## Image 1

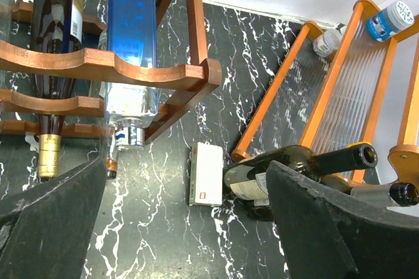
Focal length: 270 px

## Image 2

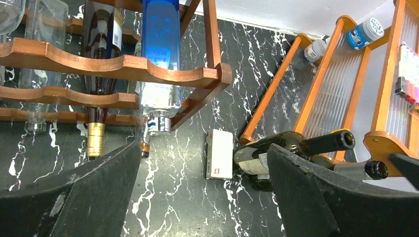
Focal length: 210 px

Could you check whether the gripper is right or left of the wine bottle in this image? left
